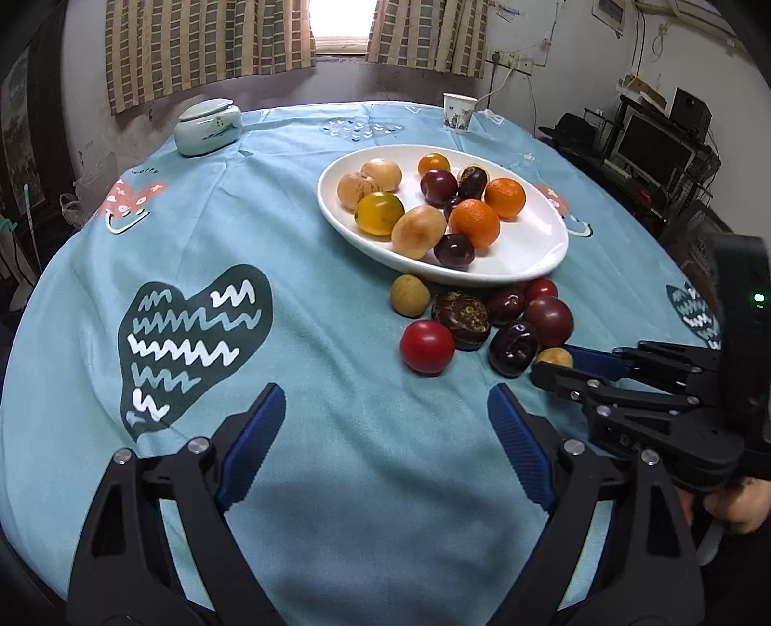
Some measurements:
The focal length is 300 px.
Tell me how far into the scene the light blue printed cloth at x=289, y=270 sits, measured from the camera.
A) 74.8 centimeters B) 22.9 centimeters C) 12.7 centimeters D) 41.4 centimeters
B)
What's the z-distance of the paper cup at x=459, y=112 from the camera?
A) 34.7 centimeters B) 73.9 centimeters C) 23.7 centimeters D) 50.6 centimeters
D)
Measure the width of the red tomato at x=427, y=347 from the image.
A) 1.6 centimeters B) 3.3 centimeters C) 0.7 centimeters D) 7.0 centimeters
B)
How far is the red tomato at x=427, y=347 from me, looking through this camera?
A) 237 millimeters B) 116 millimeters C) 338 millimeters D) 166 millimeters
D)
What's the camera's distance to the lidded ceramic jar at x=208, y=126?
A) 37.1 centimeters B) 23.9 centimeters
A)
